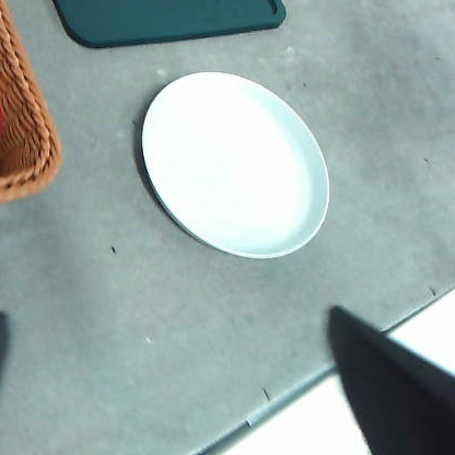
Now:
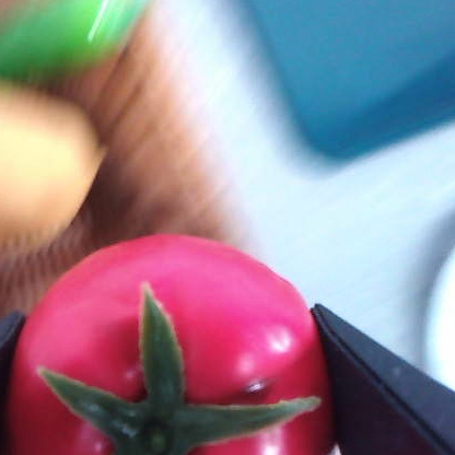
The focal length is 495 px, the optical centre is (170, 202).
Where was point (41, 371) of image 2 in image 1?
moved
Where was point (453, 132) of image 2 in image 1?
[192, 43]
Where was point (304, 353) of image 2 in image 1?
moved
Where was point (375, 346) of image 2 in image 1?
on the gripper
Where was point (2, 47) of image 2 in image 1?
out of view
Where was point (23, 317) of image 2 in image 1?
on the gripper
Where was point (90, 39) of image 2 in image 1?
out of view
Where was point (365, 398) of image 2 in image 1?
on the gripper
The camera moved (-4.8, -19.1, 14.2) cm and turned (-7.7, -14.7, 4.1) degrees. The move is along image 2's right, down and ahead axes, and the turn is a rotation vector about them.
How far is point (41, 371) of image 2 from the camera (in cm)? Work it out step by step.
Same point in image 1: it moved, so can't triangulate
Depth by eye ~ 10.0 cm
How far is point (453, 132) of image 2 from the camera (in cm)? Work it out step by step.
Same point in image 1: (192, 43)
Lens distortion: small
With the camera's turn undone = (192, 43) rotated by (7.7, 14.7, -4.1) degrees = (313, -50)
Shift in y = -50 - 132 = -182 px
Pixels from centre = -50 - 202 = -252 px
Depth = (focal length * move down - pixels from centre * move ahead) / shift = (495 * (-19.1) - (-252) * 14.2) / (-182) = (-9454.5 - (-3578.4)) / (-182) = -5876.1 / (-182) = 32.3 cm
